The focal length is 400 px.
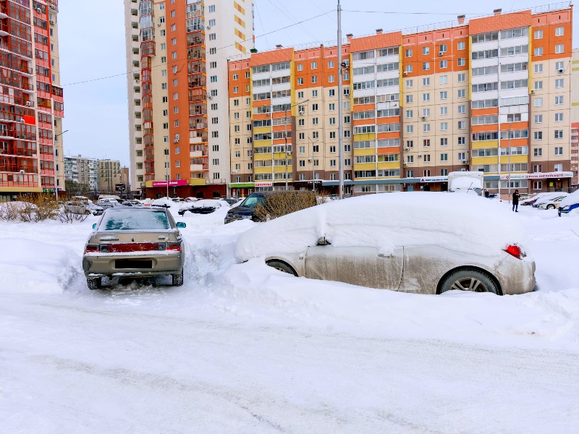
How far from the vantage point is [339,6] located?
16.5 meters

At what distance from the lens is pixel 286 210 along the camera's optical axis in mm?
13649

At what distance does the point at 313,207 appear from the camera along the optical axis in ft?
22.1

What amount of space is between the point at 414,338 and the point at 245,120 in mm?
69944

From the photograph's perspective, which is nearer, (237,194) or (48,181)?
(48,181)

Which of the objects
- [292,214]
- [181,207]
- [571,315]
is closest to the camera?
[571,315]

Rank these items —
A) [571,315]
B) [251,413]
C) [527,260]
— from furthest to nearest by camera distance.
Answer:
[527,260] > [571,315] > [251,413]

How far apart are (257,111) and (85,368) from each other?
224 ft

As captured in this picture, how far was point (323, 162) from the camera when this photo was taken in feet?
215

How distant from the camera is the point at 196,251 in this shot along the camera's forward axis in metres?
10.6

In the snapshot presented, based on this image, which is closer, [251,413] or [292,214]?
[251,413]

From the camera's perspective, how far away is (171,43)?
7180cm

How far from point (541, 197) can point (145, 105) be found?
66.4 metres

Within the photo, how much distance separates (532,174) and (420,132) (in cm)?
1639

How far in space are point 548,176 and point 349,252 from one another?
59.8 meters

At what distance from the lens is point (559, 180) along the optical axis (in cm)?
5549

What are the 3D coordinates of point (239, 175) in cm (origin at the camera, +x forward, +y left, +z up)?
(7128, 896, 750)

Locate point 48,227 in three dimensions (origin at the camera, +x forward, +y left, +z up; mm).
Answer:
(17473, 10764, -468)

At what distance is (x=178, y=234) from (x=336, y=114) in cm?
6039

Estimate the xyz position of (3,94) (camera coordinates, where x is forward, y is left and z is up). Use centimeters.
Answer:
(5393, 3938, 1691)

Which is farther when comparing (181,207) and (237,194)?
(237,194)

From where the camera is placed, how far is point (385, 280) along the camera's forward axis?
5.69 m

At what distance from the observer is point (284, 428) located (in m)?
2.72
